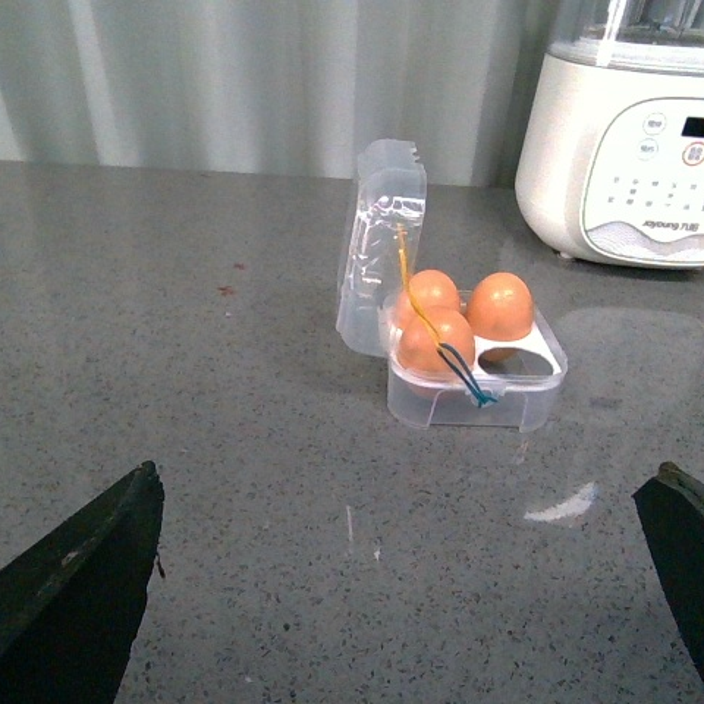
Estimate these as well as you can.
Need the left-right offset of the egg at (431, 286) wrt the fingertips.
=> right 0.041 m
Question for the scene: gripper goes 0.1 m ahead in its facing direction — is the egg at (431, 286) still beyond it?
=> yes
